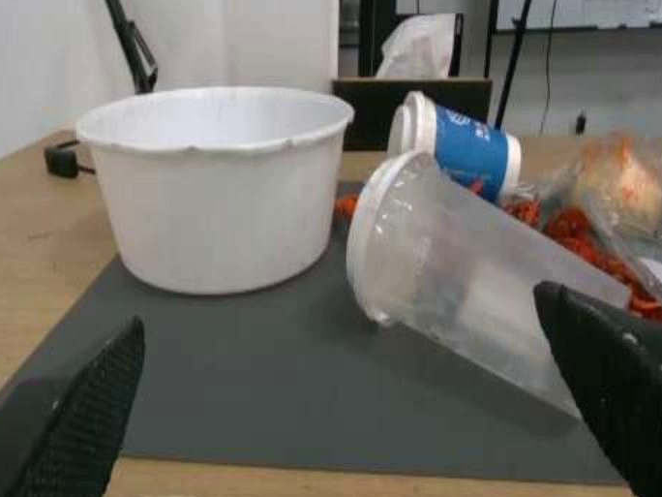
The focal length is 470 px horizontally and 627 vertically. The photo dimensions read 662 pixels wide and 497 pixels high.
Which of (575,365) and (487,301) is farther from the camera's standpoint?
(487,301)

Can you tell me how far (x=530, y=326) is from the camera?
24.5 cm

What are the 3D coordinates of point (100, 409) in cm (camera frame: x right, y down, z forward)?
(-4.7, 2.5, 9.4)

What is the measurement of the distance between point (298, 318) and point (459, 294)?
11.6cm

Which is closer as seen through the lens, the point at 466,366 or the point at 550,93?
the point at 466,366

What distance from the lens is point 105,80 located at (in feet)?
2.593

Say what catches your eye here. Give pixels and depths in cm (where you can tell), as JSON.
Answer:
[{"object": "clear plastic cup", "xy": [461, 279]}, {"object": "white round bowl", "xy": [221, 183], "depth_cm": 31.2}]

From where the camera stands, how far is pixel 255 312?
337 millimetres

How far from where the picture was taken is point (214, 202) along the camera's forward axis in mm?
316

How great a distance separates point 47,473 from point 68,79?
850 mm

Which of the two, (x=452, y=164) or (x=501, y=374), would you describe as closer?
(x=501, y=374)

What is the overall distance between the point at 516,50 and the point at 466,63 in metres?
1.147

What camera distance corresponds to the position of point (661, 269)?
33.4cm

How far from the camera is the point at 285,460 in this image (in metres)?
0.227

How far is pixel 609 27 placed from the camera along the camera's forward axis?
2.457 metres

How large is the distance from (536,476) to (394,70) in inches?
22.72

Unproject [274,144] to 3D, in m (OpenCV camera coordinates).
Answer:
(-0.037, -0.050, 0.313)

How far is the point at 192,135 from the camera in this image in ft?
1.615
